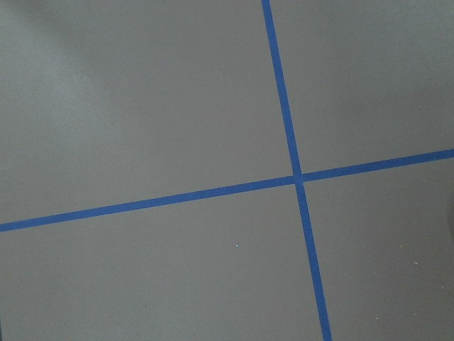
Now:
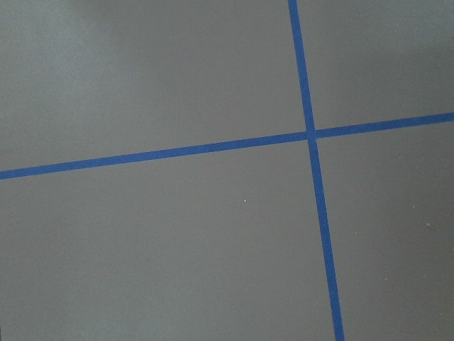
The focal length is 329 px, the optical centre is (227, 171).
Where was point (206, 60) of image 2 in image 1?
[194, 110]
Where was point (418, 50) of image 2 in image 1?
[398, 93]
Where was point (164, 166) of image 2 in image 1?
[157, 214]
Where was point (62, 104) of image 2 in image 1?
[58, 157]
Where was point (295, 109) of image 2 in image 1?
[281, 155]
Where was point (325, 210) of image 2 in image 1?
[315, 252]
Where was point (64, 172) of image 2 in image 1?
[62, 222]
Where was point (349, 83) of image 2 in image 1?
[332, 127]
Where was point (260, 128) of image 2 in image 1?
[249, 174]
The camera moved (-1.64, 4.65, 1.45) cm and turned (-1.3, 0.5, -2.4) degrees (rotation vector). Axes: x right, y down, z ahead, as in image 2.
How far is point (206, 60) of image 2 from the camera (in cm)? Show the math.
Match in image 1: (194, 110)
Lens distortion: small
With the camera's turn undone = (194, 110) rotated by (1.3, -0.5, 2.4) degrees = (194, 101)
Shift in y = 101 − 60 = 41 px
Pixels from centre = 101 − 171 = -70 px
Depth = (focal length × move down − pixels from centre × move ahead) / shift = (329 × 4.65 − (-70) × 1.45) / 41 = (1529.85 − (-101.5)) / 41 = 1631.35 / 41 = 39.8 cm
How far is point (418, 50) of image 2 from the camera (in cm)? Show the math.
Match in image 1: (398, 93)
Lens distortion: small
With the camera's turn undone = (398, 93) rotated by (1.3, -0.5, 2.4) degrees = (399, 93)
Shift in y = 93 − 50 = 43 px
Pixels from centre = 93 − 171 = -78 px
Depth = (focal length × move down − pixels from centre × move ahead) / shift = (329 × 4.65 − (-78) × 1.45) / 43 = (1529.85 − (-113.1)) / 43 = 1642.95 / 43 = 38.2 cm
